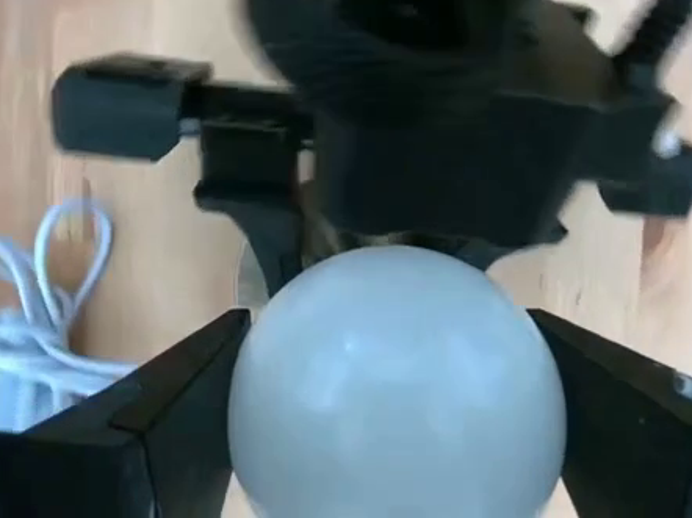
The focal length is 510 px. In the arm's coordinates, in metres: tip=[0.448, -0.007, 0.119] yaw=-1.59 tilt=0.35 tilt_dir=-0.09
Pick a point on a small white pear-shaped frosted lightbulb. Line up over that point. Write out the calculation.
Small white pear-shaped frosted lightbulb: pixel (398, 395)
Spot straight below the gripper: (391, 325)
Gap right in the image ≈ -0.004 m
Gap up in the image ≈ -0.003 m
Image right, in the arm's axes = (cos(yaw), sin(yaw)) = (cos(-1.59), sin(-1.59)) = (-0.019, -1.000)
Image up, in the arm's axes = (-sin(yaw), cos(yaw)) = (1.000, -0.019)
Move = gap right × image right + gap up × image up = -0.004 × (-0.019, -1.000) + (-0.003) × (1.000, -0.019) = (-0.003, 0.004) m
Goal = tip + move = (0.448, -0.007) + (-0.003, 0.004) = (0.445, -0.003) m
Distance to move = √((-0.003)² + 0.004²) = 0.005 m
Lined up before moving (within 0.02 m)? 0.005 < 0.02, so yes
